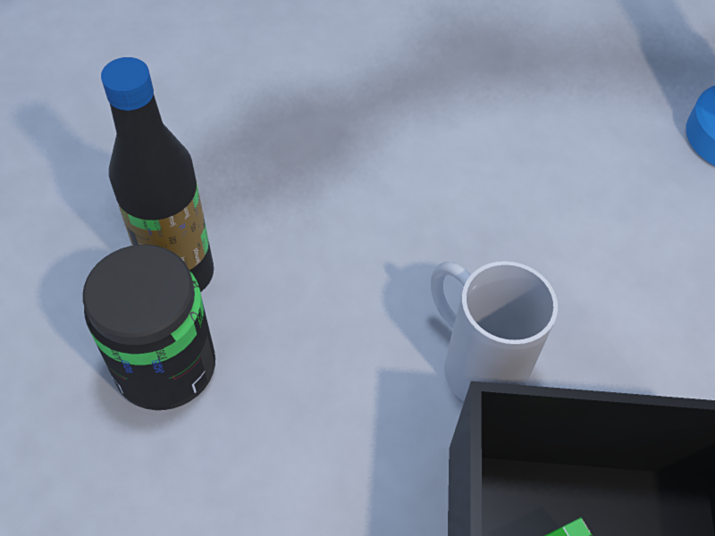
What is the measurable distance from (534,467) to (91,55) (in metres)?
0.59

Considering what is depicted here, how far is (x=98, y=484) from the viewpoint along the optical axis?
2.087ft

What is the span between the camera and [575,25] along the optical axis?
91.7cm

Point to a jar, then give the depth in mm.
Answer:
[150, 326], 572 mm

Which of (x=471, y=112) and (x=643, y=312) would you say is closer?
(x=643, y=312)

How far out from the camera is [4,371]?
0.68 m

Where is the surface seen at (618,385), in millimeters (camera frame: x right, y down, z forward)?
(209, 94, 691)

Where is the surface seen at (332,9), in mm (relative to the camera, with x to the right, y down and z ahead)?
(-26, -276, 920)

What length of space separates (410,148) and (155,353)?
34.4 cm

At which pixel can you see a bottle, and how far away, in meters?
[154,171], 0.593 meters

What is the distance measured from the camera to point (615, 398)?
554 millimetres

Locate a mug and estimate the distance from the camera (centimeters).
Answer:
[501, 314], 67.6 centimeters

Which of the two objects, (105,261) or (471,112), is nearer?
(105,261)

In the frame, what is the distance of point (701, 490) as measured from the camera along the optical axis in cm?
64.3

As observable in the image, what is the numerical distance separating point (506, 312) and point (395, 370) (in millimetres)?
100

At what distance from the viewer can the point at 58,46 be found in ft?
2.88

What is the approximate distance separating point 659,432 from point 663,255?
22.2 cm

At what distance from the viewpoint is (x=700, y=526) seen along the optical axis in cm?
62.9

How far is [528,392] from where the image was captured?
555 millimetres
